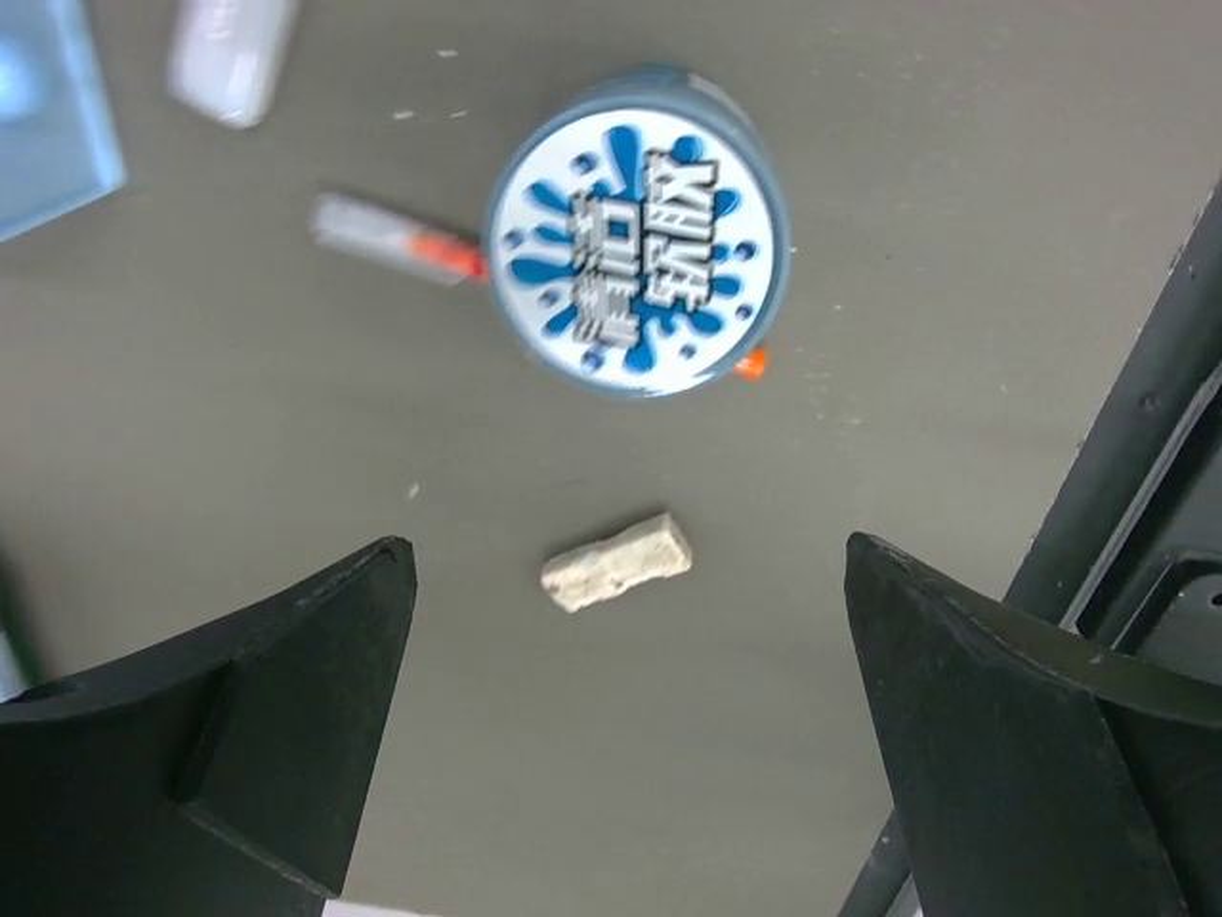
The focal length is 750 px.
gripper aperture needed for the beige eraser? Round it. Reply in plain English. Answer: Side to side, the width of the beige eraser is about 2 centimeters.
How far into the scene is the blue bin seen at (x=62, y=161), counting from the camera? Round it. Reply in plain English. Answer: The image puts the blue bin seen at (x=62, y=161) at a depth of 20 centimeters.
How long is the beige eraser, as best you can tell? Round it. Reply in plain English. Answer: The longest measurement of the beige eraser is around 6 centimeters.
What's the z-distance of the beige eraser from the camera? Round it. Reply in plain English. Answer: In camera coordinates, the beige eraser has a depth of 28 centimeters.
